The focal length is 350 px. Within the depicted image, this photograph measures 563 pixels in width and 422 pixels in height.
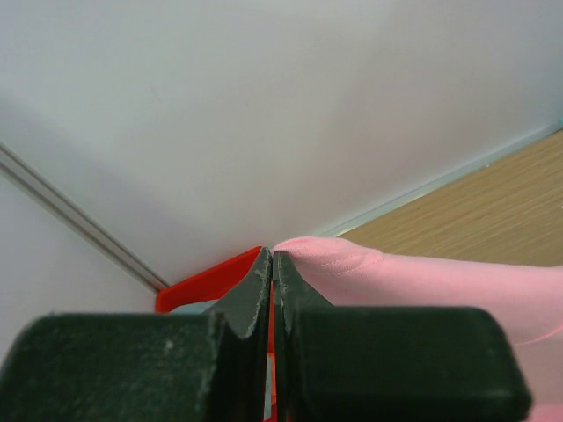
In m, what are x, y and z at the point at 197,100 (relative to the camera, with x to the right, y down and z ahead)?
(-0.143, -0.190, 0.582)

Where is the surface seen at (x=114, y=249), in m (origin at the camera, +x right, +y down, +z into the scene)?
(-0.351, 0.076, 0.720)

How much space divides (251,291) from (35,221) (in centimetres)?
62.4

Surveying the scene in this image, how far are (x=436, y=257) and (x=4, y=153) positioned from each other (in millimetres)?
799

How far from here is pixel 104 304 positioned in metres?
0.642

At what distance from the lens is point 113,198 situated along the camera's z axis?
26.01 inches

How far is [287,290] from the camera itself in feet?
0.313

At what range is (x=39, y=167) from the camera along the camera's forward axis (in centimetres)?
58.6

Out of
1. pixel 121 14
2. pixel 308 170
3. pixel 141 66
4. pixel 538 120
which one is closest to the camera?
pixel 121 14

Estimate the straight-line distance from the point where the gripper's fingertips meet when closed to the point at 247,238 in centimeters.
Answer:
67.7

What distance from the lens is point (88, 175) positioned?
0.618m

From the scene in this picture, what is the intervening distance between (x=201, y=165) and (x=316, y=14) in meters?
0.328

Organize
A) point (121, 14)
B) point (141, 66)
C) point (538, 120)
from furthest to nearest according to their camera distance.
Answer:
point (538, 120), point (141, 66), point (121, 14)

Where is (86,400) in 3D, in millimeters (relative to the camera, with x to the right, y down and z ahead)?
(-17, 16, 29)

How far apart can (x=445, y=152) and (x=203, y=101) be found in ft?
1.810

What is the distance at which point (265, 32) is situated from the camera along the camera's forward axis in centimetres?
54.1

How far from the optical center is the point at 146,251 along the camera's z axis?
2.522 ft

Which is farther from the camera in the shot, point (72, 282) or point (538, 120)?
point (538, 120)

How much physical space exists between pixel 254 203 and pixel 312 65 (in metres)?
0.306

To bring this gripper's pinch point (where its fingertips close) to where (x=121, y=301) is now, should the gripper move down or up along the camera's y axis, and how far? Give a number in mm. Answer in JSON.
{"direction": "down", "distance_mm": 162}

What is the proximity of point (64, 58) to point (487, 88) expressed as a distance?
0.770 meters

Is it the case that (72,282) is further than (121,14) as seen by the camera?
Yes

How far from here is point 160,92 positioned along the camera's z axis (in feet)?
1.837

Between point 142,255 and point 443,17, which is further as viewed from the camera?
point 142,255

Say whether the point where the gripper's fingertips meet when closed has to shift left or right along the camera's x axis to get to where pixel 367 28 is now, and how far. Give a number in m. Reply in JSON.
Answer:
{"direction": "right", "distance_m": 0.145}

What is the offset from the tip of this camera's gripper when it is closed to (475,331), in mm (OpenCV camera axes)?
(22, -7, -116)

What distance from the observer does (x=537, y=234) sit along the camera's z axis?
0.659m
